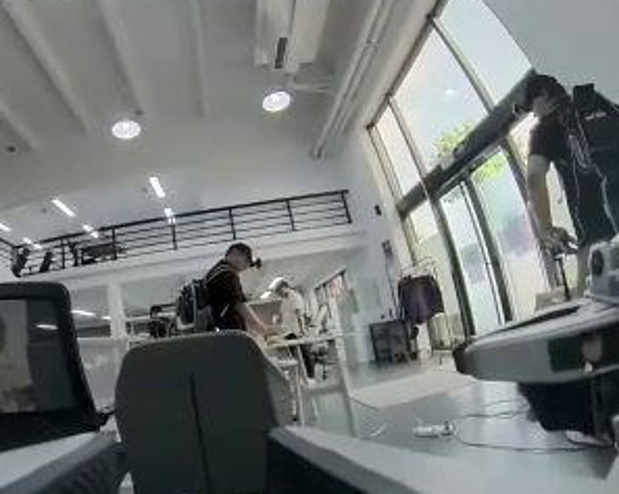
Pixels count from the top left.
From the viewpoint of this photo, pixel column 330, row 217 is 7091 millimetres away.
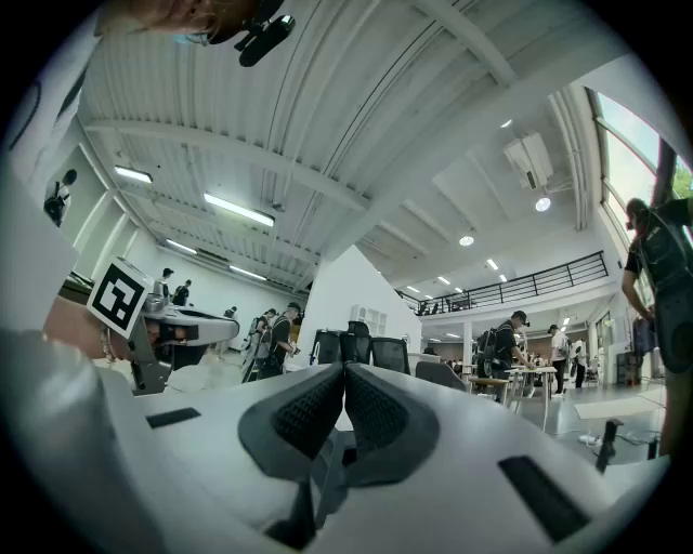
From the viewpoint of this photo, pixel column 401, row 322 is 4755 millimetres away.
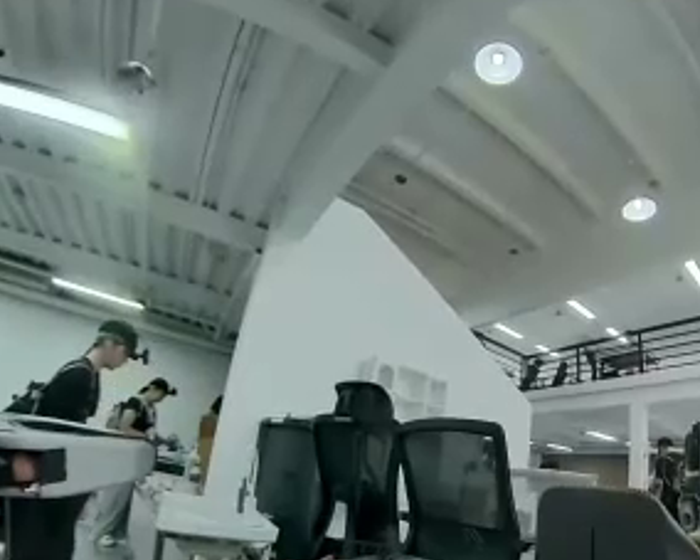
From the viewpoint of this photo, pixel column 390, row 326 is 3786 millimetres away.
